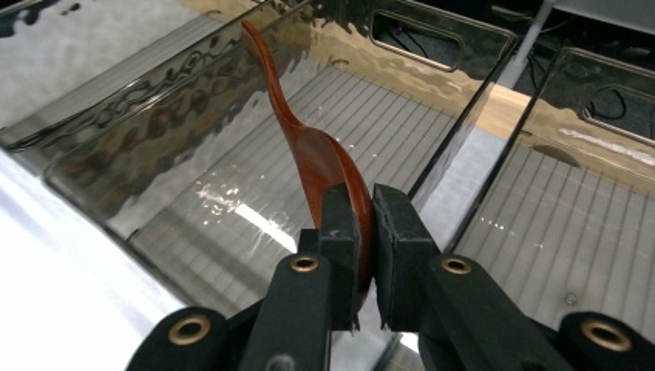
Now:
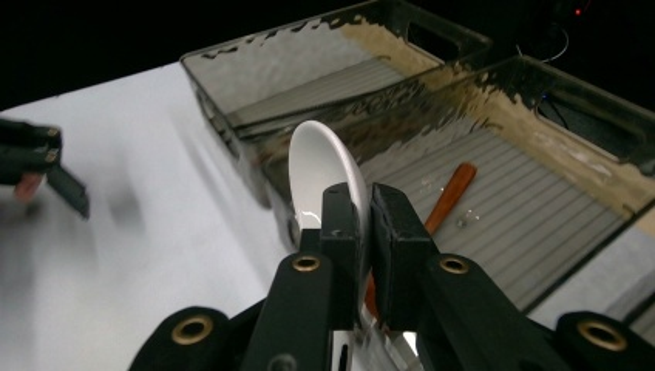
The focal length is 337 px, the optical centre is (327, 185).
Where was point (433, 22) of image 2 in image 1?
out of view
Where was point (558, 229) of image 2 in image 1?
[415, 148]
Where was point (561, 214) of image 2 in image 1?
[415, 132]
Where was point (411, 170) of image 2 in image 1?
[265, 129]
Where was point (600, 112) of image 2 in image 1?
[423, 24]
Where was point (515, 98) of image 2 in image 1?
[349, 27]
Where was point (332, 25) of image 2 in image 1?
out of view
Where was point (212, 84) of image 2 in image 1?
out of view
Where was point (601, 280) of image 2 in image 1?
[458, 184]
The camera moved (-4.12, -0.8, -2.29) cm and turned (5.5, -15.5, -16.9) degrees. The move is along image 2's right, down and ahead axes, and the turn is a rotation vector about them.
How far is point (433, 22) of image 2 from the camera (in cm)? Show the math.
Match in image 1: out of view, so can't triangulate
Estimated depth: about 36.6 cm
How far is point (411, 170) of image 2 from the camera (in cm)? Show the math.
Match in image 1: (265, 129)
Lens distortion: small
Corrected for the turn = (265, 129) rotated by (-5.5, 15.5, 16.9) degrees = (370, 160)
Parallax in x = 370 - 411 = -41 px
Pixels from centre = 370 - 327 = 43 px
Depth = (focal length * move right - pixels from centre * move ahead) / parallax = (337 * (-4.12) - 43 * (-2.29)) / (-41) = (-1388.44 - (-98.47)) / (-41) = -1289.97 / (-41) = 31.5 cm
